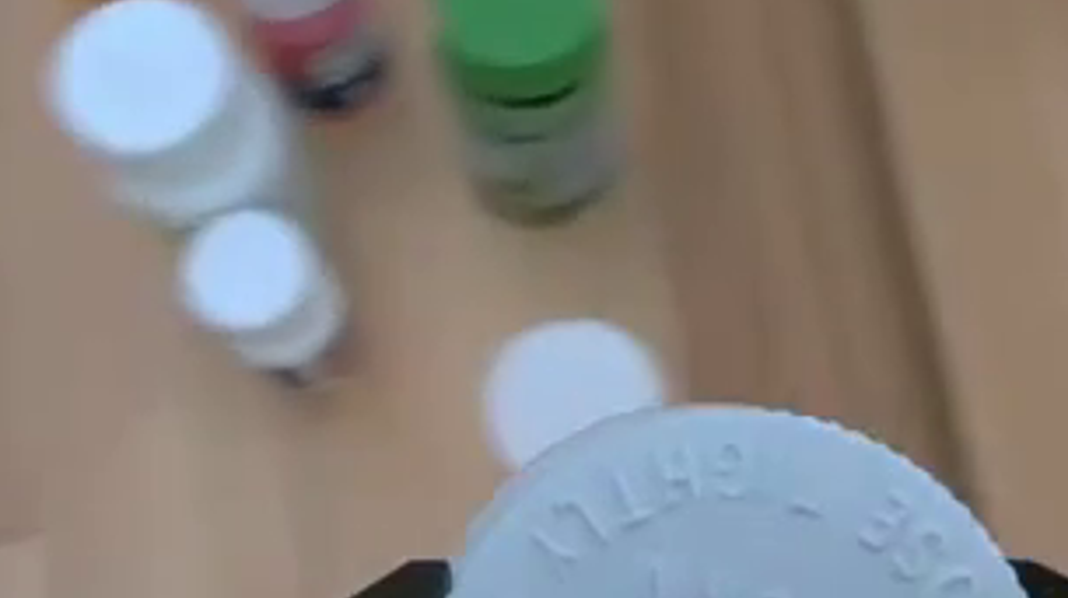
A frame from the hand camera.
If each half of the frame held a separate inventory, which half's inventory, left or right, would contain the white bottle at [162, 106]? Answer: Left
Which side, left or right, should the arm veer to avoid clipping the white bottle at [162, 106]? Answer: Right
